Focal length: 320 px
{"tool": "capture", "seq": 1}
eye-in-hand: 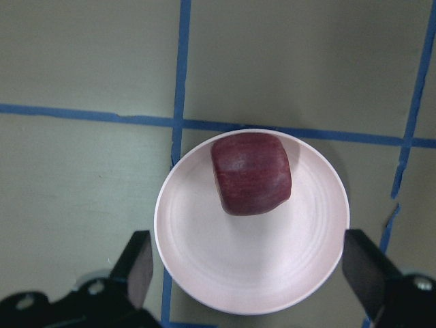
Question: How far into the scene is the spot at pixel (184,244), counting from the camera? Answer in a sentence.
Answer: The spot at pixel (184,244) is at a depth of 34.4 centimetres.

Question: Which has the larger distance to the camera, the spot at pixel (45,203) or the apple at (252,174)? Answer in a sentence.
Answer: Of the spot at pixel (45,203) and the apple at (252,174), the more distant from the viewpoint is the spot at pixel (45,203).

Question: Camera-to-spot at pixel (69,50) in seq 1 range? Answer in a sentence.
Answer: The spot at pixel (69,50) in seq 1 sits 30.6 centimetres from the camera.

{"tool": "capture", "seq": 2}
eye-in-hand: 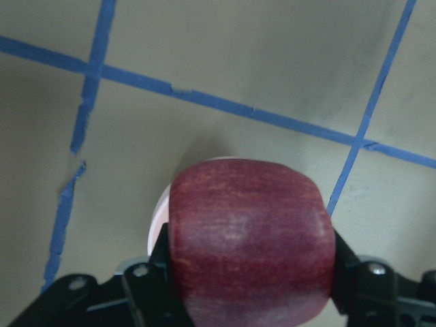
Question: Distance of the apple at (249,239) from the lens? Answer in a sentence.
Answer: From the viewpoint of this photo, the apple at (249,239) is 11.7 centimetres away.

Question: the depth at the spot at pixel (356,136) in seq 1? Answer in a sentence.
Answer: The depth of the spot at pixel (356,136) in seq 1 is 32.9 centimetres.

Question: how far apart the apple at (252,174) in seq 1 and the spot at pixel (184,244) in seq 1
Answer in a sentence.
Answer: Measured point to point, the apple at (252,174) in seq 1 and the spot at pixel (184,244) in seq 1 are 13.5 centimetres apart.

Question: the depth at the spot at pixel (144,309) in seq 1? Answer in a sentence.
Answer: The depth of the spot at pixel (144,309) in seq 1 is 8.2 centimetres.

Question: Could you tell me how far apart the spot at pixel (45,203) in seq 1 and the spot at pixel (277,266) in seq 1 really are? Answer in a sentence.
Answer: From the spot at pixel (45,203) in seq 1 to the spot at pixel (277,266) in seq 1 it is 26.2 centimetres.

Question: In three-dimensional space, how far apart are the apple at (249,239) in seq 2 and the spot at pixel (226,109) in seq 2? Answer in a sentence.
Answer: The apple at (249,239) in seq 2 and the spot at pixel (226,109) in seq 2 are 15.9 centimetres apart.

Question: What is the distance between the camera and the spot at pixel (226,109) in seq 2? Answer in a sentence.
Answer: The camera is separated from the spot at pixel (226,109) in seq 2 by 25.9 centimetres.

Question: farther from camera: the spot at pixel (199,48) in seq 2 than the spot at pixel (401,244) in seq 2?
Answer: no

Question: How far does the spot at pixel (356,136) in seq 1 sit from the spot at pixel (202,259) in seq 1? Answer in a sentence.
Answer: The actual distance between the spot at pixel (202,259) in seq 1 and the spot at pixel (356,136) in seq 1 is close to 20.9 centimetres.

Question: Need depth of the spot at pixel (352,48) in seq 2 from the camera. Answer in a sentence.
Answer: The camera is separated from the spot at pixel (352,48) in seq 2 by 27.8 centimetres.

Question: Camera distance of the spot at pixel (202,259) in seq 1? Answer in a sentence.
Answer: The range from the camera to the spot at pixel (202,259) in seq 1 is 35.0 centimetres.

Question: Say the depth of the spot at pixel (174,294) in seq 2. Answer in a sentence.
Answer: The z-distance from the camera to the spot at pixel (174,294) in seq 2 is 9.2 centimetres.

